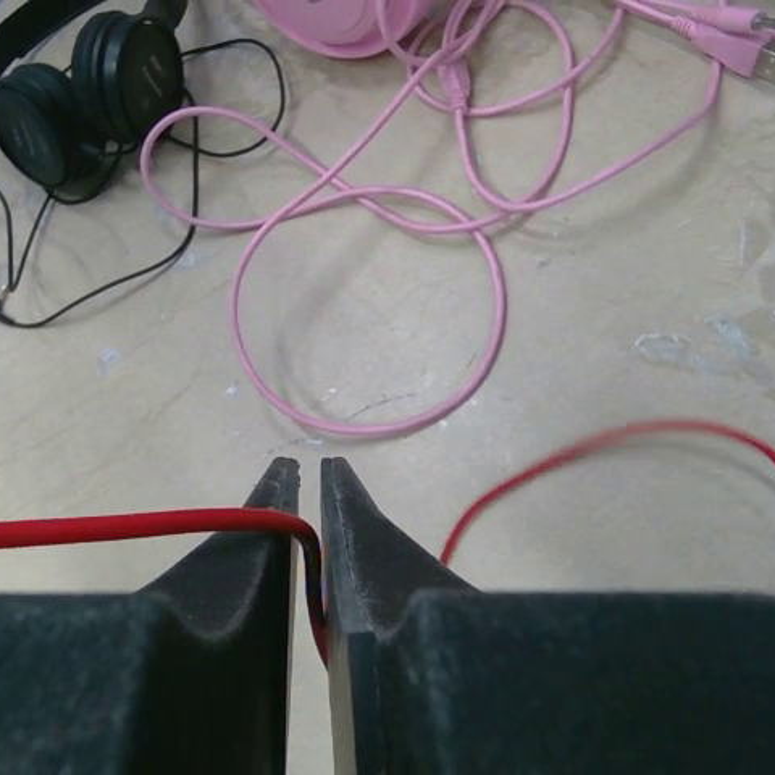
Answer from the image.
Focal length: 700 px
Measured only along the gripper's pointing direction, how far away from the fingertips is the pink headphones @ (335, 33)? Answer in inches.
10.7 inches

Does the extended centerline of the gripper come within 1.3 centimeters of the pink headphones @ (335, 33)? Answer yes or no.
no

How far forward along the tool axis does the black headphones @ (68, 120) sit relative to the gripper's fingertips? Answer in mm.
284 millimeters

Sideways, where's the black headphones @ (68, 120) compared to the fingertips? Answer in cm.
left: 13.7 centimeters

